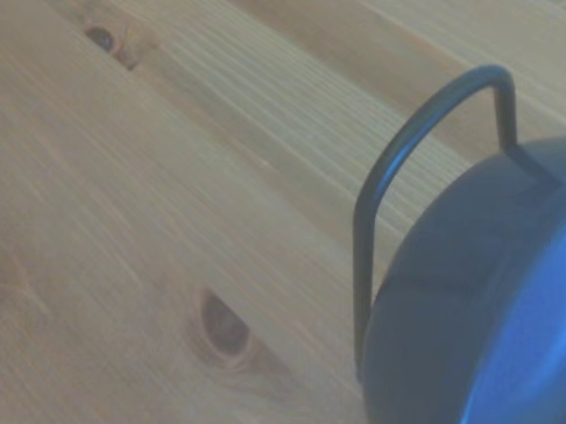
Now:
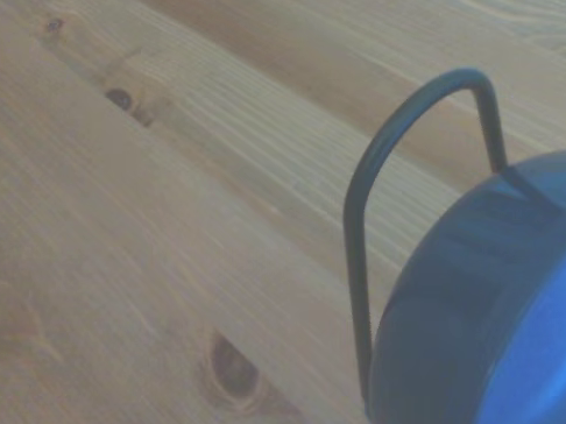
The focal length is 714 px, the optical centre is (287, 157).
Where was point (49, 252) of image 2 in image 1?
[32, 200]
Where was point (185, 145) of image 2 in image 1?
[172, 91]
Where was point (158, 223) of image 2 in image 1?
[145, 173]
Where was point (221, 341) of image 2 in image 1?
[212, 298]
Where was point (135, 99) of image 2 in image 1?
[118, 40]
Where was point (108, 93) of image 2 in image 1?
[89, 32]
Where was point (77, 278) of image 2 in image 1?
[62, 229]
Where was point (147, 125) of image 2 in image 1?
[131, 68]
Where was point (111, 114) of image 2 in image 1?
[92, 55]
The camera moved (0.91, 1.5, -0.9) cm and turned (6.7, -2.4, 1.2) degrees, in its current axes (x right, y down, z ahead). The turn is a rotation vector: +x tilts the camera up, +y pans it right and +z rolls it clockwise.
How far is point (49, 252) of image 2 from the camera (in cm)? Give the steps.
Match in image 1: (32, 200)
Lens distortion: small
Corrected for the turn = (32, 200) rotated by (-6.7, 2.4, -1.2) degrees = (64, 289)
Shift in y = 289 - 252 = 37 px
Pixels from centre = 289 - 157 = 132 px
Depth = (focal length * move down - pixels from centre * move ahead) / shift = (714 * 1.5 - 132 * (-0.9)) / 37 = (1071 - (-118.8)) / 37 = 1189.8 / 37 = 32.2 cm
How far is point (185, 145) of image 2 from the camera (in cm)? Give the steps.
Match in image 1: (172, 91)
Lens distortion: small
Corrected for the turn = (172, 91) rotated by (-6.7, 2.4, -1.2) degrees = (202, 177)
Shift in y = 177 - 145 = 32 px
Pixels from centre = 177 - 157 = 20 px
Depth = (focal length * move down - pixels from centre * move ahead) / shift = (714 * 1.5 - 20 * (-0.9)) / 32 = (1071 - (-18)) / 32 = 1089 / 32 = 34.0 cm
